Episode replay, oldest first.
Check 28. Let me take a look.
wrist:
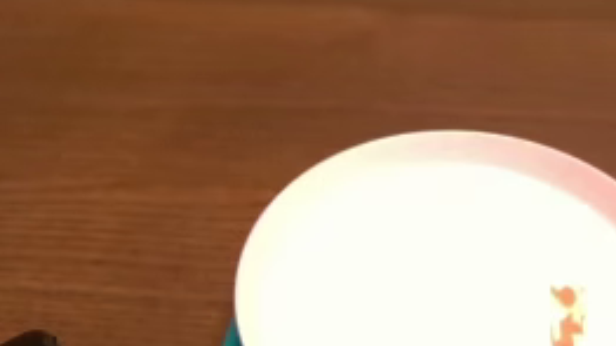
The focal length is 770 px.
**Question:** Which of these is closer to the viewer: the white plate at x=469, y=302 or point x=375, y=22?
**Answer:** white plate at x=469, y=302

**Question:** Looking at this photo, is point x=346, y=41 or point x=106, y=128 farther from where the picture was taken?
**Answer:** point x=346, y=41

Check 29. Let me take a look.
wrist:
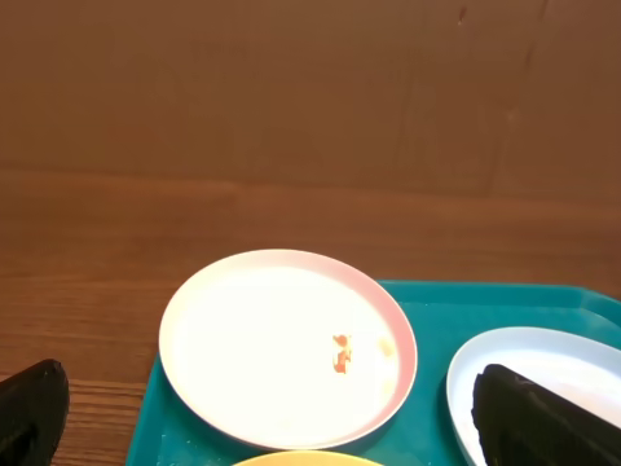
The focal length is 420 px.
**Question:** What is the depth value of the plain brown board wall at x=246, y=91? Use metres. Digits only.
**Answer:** 0.556

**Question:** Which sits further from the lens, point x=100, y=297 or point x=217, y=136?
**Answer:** point x=217, y=136

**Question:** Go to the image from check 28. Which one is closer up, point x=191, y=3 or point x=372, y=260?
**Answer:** point x=372, y=260

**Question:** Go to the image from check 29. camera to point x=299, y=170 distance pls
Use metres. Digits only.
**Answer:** 0.615

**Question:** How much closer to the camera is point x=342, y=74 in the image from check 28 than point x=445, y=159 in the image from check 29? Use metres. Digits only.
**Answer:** 0.109

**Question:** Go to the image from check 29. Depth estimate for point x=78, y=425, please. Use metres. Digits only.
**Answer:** 0.254

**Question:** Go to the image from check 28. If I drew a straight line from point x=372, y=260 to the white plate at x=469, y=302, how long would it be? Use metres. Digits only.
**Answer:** 0.047

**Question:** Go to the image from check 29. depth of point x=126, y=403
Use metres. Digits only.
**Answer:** 0.273

